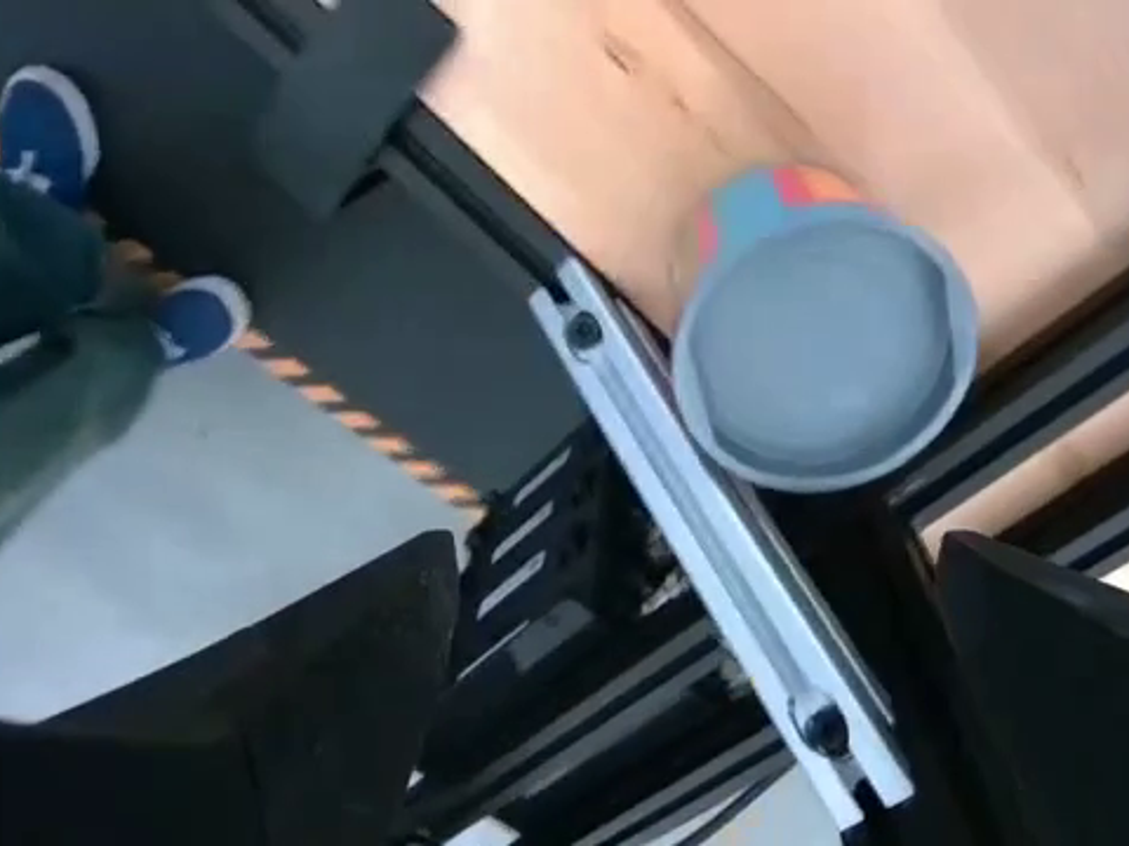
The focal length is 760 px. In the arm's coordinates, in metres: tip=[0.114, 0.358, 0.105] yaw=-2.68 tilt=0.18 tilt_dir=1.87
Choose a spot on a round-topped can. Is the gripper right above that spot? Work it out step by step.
Round-topped can: pixel (824, 341)
Where the gripper would land: (698, 361)
Offset right in the picture ≈ 0.027 m
Offset up in the picture ≈ 0.005 m
Picture right, in the arm's axes = (cos(yaw), sin(yaw)) = (cos(-2.68), sin(-2.68)) = (-0.895, -0.445)
Picture up, in the arm's axes = (-sin(yaw), cos(yaw)) = (0.445, -0.895)
Move = offset right × picture right + offset up × picture up = 0.027 × (-0.895, -0.445) + 0.005 × (0.445, -0.895) = (-0.022, -0.016) m
Target = tip + move = (0.114, 0.358) + (-0.022, -0.016) = (0.092, 0.342) m
Distance to move = √((-0.022)² + (-0.016)²) = 0.027 m
Lined up (within 0.02 m)? 0.027 ≥ 0.02, so no
